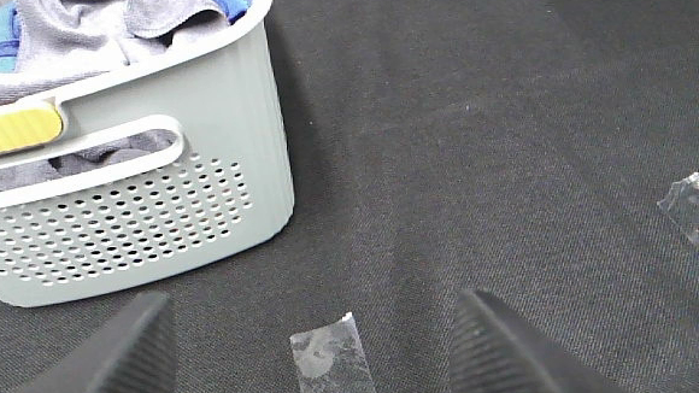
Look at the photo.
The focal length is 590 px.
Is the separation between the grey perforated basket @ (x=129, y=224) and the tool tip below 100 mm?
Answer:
No
